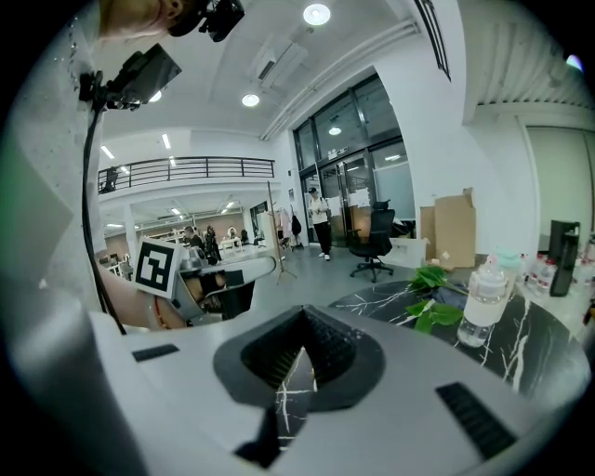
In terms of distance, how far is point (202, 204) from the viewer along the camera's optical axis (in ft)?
14.402

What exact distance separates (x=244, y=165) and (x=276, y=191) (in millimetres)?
1475

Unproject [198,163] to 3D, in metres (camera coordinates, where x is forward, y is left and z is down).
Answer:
(3.543, 3.202, -2.287)

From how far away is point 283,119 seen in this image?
12.706 feet

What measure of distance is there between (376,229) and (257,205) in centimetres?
465.6

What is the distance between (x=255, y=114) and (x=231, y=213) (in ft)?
12.050

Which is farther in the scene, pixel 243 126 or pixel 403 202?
pixel 243 126

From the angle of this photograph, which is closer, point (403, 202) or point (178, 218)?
point (403, 202)

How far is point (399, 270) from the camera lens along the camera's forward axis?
2.114 meters

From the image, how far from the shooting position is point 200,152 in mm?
3530

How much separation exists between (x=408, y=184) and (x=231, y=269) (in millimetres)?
3433

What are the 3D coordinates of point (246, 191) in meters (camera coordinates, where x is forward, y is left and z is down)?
(4.616, 1.882, -1.542)

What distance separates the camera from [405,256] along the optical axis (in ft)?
7.125

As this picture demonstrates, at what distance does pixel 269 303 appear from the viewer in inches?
70.06

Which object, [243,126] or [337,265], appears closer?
[337,265]

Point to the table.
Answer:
[529,344]

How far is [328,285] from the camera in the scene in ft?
6.723

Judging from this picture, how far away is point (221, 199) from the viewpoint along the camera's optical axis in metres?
4.584
